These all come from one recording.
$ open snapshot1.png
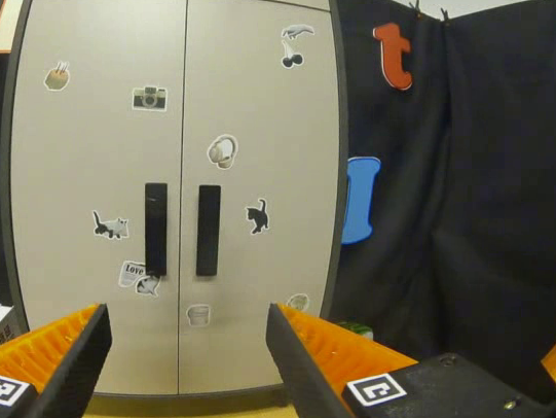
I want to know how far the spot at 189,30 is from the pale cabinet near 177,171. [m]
About 0.229 m.
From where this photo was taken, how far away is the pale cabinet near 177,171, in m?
I'd say 0.413 m.
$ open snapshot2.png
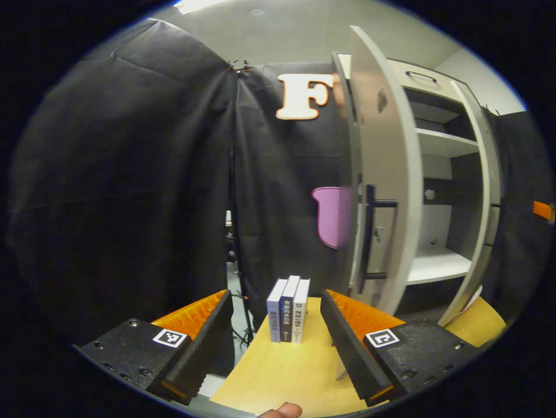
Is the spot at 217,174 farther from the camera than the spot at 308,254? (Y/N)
N
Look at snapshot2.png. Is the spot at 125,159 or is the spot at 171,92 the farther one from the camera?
The spot at 171,92 is further away.
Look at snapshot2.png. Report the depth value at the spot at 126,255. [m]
0.344 m from the camera.
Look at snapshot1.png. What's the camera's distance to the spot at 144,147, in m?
0.392 m or so.
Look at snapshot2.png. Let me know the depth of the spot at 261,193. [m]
Its depth is about 0.785 m.
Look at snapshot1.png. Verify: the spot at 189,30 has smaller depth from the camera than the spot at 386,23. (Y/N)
Y
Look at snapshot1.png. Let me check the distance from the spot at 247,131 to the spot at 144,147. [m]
Close to 0.142 m.
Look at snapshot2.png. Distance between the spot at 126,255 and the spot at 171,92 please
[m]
roughly 0.543 m
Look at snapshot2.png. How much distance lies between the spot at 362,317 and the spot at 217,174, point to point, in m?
0.704 m or so.
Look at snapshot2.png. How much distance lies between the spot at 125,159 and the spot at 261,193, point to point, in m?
They're about 0.556 m apart.
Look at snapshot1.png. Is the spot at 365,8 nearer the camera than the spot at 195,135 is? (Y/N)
N
